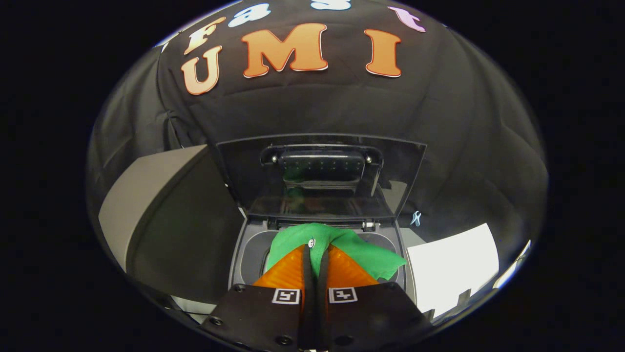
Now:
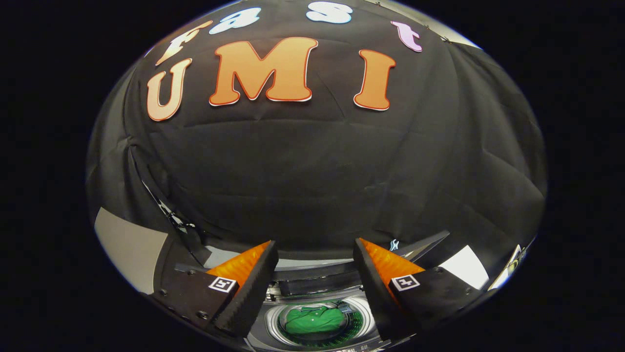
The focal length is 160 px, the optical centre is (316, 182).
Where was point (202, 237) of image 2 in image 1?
[234, 198]
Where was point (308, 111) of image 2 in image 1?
[326, 77]
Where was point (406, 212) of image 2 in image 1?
[428, 180]
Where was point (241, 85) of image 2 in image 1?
[269, 61]
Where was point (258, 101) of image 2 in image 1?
[284, 72]
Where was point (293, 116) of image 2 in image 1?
[314, 82]
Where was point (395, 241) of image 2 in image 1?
[417, 213]
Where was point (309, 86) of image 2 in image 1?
[325, 58]
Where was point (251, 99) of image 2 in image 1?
[278, 70]
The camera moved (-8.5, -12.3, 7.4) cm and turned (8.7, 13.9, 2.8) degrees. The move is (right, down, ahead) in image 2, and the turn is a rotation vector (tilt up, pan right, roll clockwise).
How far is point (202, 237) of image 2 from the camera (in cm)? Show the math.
Same point in image 1: (234, 198)
Lens distortion: too large to triangulate
Estimated depth: about 95.0 cm
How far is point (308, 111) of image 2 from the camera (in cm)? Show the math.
Same point in image 1: (326, 77)
Lens distortion: too large to triangulate
Estimated depth: about 52.0 cm
